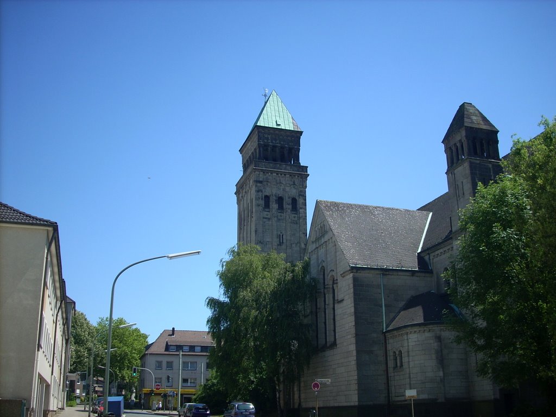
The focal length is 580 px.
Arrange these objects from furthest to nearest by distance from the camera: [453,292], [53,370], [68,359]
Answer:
[68,359] > [53,370] > [453,292]

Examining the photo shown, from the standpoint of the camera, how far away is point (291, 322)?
41.2 metres

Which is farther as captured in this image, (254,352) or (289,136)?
(289,136)

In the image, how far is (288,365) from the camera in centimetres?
4112

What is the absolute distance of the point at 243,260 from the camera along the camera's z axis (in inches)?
1783

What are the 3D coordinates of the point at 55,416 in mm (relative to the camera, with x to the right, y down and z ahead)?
(-16414, 15372, 42469)

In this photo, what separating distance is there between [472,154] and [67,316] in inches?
1513

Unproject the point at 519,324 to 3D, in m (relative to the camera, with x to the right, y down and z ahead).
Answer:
(10.30, 4.96, 24.48)

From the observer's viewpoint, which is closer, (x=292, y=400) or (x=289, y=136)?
(x=292, y=400)

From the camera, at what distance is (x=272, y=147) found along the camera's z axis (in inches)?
2785

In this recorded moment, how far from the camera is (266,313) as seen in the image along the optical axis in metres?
41.5

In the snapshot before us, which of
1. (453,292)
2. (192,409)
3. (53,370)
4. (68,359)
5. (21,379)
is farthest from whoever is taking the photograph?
(68,359)

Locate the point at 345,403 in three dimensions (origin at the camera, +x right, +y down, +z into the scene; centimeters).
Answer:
(436, 1270, 3744)

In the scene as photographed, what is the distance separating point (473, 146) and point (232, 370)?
76.9 feet

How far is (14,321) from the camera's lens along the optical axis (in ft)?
73.5

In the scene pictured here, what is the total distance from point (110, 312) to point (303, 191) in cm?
4502

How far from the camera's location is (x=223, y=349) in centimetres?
4278

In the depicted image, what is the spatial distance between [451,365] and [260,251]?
32053 mm

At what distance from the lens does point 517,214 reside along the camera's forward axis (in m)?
22.5

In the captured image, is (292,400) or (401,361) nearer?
(401,361)

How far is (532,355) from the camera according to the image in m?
24.0

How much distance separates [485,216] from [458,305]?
452cm

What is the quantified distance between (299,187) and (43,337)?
1802 inches
